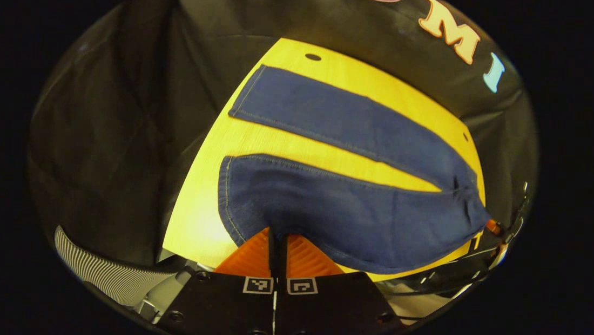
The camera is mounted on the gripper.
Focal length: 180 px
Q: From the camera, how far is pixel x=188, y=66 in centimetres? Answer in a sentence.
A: Measured from the camera, pixel x=188, y=66 is 48.7cm away.
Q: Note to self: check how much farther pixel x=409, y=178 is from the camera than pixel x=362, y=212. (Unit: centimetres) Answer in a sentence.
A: Pixel x=409, y=178 sits deeper in the scene than pixel x=362, y=212, by 5.9cm.
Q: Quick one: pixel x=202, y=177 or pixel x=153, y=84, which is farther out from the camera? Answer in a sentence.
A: Measured from the camera, the farther of pixel x=153, y=84 and pixel x=202, y=177 is pixel x=153, y=84.
